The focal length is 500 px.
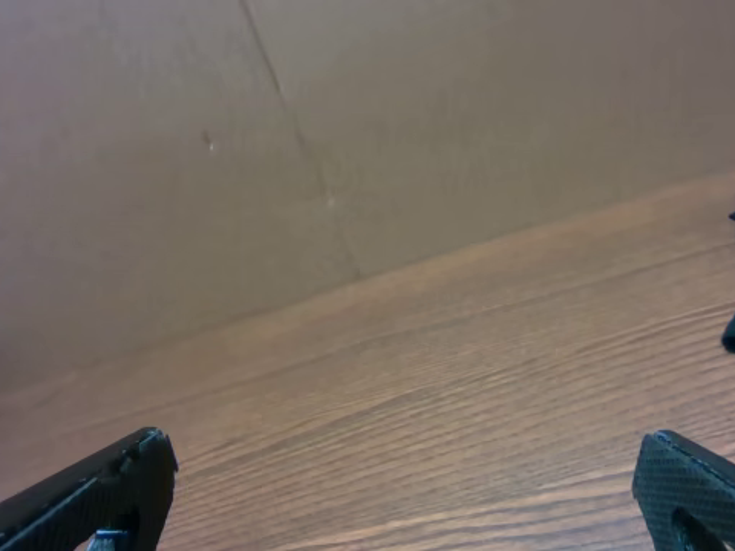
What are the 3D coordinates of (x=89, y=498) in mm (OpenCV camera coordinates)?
(-39, 32, 74)

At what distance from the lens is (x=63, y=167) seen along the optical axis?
0.605 m

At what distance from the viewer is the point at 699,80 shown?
51.4 cm

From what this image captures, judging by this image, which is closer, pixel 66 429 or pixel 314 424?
pixel 314 424

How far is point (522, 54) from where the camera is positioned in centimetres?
51.8

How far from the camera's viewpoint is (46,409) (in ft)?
2.201

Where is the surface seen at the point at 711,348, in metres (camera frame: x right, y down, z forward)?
(0.240, 0.051, 0.327)

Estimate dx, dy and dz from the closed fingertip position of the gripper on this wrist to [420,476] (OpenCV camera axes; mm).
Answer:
(29, 101, 238)

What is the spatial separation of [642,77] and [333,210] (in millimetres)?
380

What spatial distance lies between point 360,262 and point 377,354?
0.183m

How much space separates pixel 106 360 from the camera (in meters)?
0.740

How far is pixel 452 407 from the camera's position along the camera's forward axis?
0.379 meters

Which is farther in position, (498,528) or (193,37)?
(193,37)

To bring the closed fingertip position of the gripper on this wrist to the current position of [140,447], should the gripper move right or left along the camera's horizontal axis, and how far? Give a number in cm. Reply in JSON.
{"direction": "left", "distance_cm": 4.6}

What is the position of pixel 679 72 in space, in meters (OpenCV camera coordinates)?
(0.340, -0.222, 0.513)

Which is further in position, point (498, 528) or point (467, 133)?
point (467, 133)

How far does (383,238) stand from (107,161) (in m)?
0.335

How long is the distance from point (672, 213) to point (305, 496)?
17.93 inches

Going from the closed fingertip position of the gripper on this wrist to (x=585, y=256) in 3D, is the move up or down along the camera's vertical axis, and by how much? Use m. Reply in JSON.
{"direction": "up", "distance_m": 0.054}

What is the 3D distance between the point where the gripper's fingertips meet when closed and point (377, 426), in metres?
0.311

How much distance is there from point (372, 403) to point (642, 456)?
34.1 centimetres

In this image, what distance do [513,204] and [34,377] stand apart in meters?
0.726

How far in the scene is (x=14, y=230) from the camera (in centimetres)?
64.8

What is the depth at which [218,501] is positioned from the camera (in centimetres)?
38.9

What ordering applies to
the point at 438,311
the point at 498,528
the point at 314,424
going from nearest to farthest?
the point at 498,528, the point at 314,424, the point at 438,311

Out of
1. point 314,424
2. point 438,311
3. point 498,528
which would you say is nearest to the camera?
point 498,528

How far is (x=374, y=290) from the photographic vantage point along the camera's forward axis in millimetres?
615
